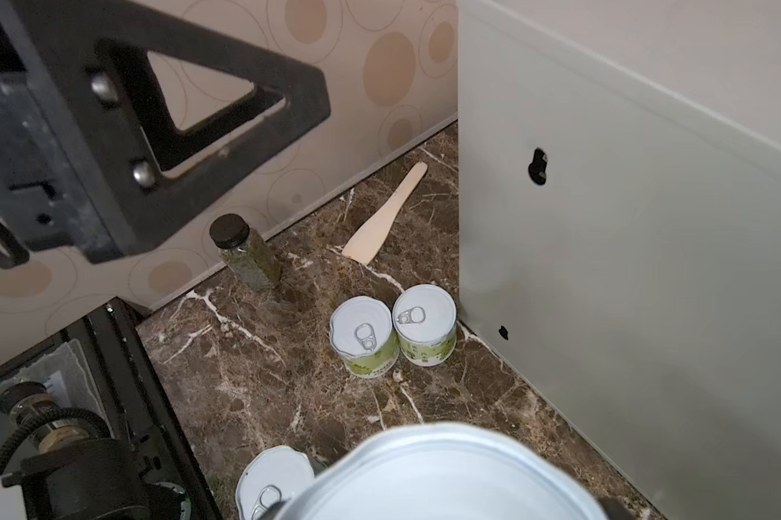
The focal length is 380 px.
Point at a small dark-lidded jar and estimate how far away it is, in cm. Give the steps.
Position in the image: (246, 255)
Edges: (219, 217), (271, 289)
Size in the image = √((271 − 219)² + (289 − 217)²) = 89 px
Physical size ≈ 11.0 cm
Depth = focal length × physical size ÷ size in the image = 380 × 11.0 ÷ 89 = 47.0 cm
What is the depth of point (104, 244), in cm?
10.8
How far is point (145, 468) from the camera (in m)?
0.414
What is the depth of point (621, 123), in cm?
17.6
